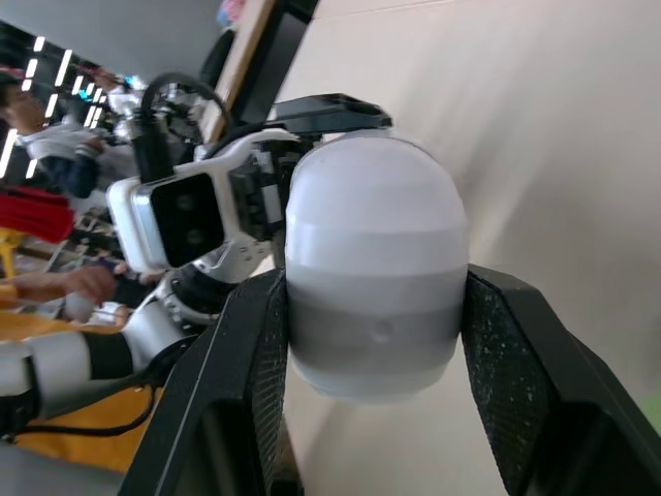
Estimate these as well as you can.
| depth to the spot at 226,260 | 27.7cm. |
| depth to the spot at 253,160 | 19.7cm. |
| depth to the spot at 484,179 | 24.4cm. |
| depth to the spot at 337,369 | 8.9cm. |
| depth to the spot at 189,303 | 30.4cm. |
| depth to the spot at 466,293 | 8.9cm. |
